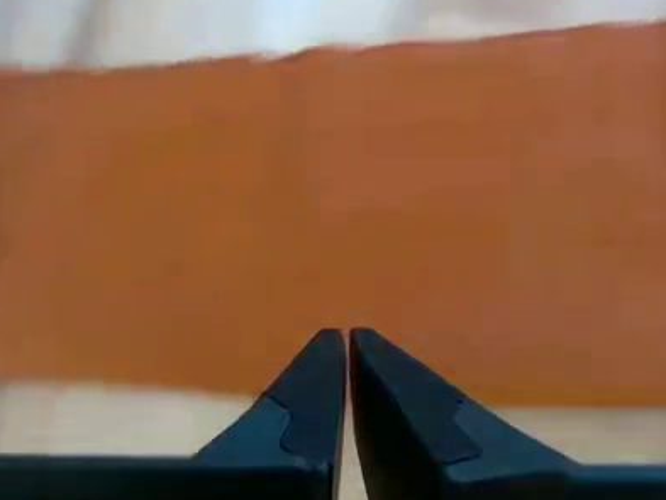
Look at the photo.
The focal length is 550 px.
Question: From this vantage point, how far off is the point at column 363, row 31 in cm?
Answer: The point at column 363, row 31 sits about 19.1cm away.

Question: What's the range from the camera to the point at column 658, row 404 in cm?
Answer: Estimated at 15.4cm.

Question: Camera-to-point at column 66, row 363 range in cm?
Answer: Looks like 18.3cm.

Question: how about the point at column 224, row 307, is it farther than 40cm from the camera
(Y/N)
Answer: N

Question: I want to know how far the point at column 197, row 156 is from the camera. I need it in cm.
Answer: It's roughly 19.1cm from the lens.

Question: In this picture, how far from the camera is the point at column 580, row 297 in cm?
Answer: The depth is 16.6cm.

